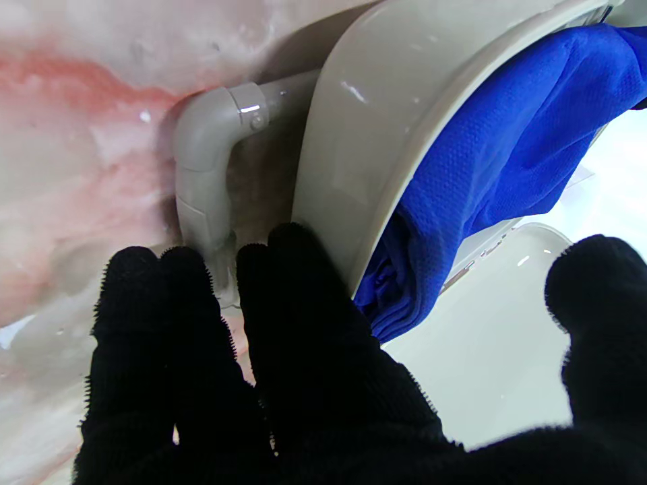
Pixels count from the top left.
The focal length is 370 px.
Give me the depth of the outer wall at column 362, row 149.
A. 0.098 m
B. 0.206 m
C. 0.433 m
A
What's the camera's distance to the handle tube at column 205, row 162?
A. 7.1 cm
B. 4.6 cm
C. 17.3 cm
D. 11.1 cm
D
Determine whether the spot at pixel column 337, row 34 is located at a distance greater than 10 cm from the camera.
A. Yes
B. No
A
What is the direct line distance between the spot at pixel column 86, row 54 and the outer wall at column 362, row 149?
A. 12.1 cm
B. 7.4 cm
B
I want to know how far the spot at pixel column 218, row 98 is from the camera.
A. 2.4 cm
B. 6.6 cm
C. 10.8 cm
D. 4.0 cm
C
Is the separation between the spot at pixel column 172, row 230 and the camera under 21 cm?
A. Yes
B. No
A
